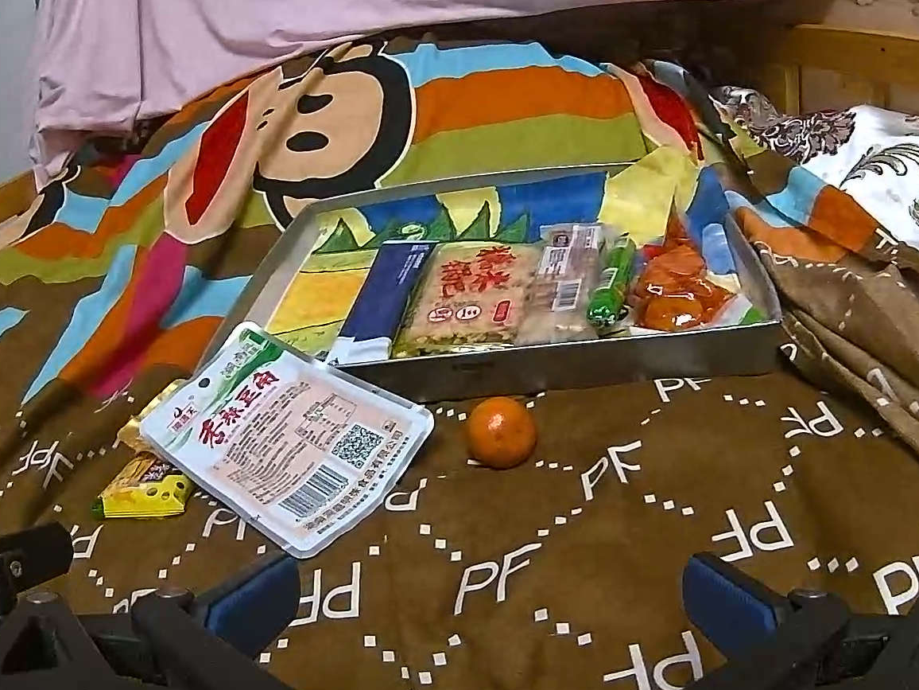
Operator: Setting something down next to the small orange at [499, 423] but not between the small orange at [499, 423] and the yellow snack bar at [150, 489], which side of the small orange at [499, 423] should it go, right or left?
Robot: Right
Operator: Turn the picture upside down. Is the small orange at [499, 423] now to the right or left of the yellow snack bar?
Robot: Left
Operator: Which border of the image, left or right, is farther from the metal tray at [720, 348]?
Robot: Left
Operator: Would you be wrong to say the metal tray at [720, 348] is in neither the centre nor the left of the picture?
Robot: No
